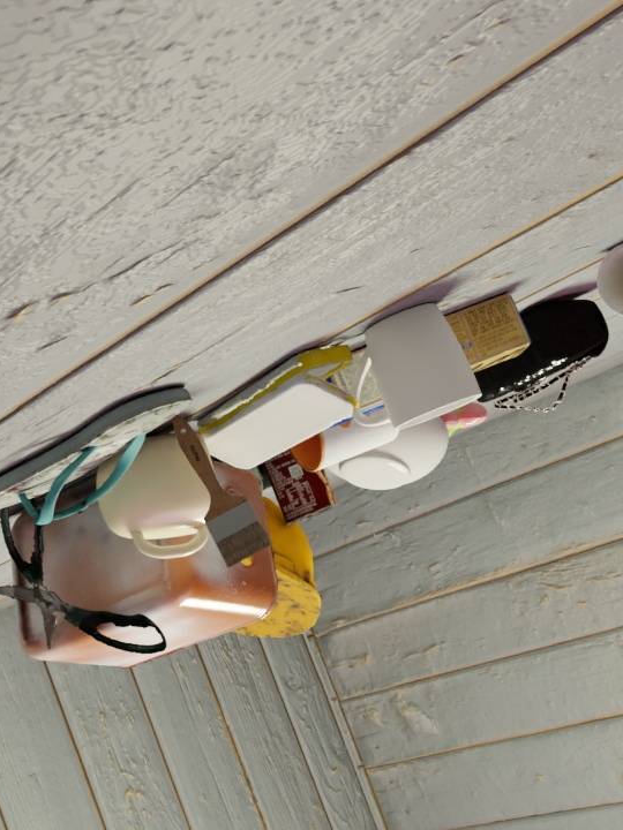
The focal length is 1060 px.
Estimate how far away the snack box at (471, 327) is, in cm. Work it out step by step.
Opposite edges: (333, 385), (517, 308)
Real size ≈ 19.0 cm
Size in pixels = √((517 - 333)² + (385 - 308)²) = 199 px
Distance from the camera = focal length × real size / size in pixels = 1060 × 19.0 / 199 = 101.2 cm
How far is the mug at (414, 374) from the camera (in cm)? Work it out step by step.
Opposite edges: (394, 314), (438, 417)
Real size ≈ 9.7 cm
Size in pixels = √((438 - 394)² + (417 - 314)²) = 112 px
Distance from the camera = focal length × real size / size in pixels = 1060 × 9.7 / 112 = 91.8 cm
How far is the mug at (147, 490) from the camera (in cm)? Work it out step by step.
Opposite edges: (178, 443), (109, 530)
Real size ≈ 10.5 cm
Size in pixels = √((178 - 109)² + (530 - 443)²) = 111 px
Distance from the camera = focal length × real size / size in pixels = 1060 × 10.5 / 111 = 100.3 cm
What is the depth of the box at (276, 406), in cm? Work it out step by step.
Opposite edges: (200, 436), (351, 355)
Real size ≈ 15.7 cm
Size in pixels = √((351 - 200)² + (436 - 355)²) = 171 px
Distance from the camera = focal length × real size / size in pixels = 1060 × 15.7 / 171 = 97.3 cm
